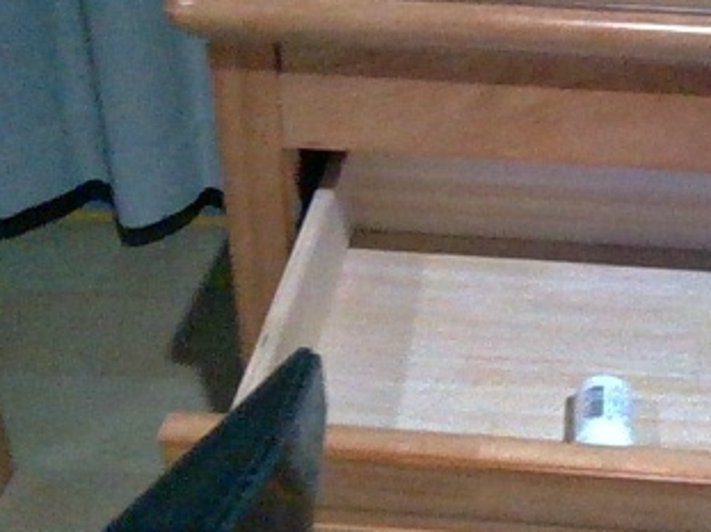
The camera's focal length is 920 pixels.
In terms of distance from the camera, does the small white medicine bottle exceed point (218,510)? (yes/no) yes
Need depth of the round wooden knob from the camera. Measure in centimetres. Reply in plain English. This photo doesn't show any round wooden knob.
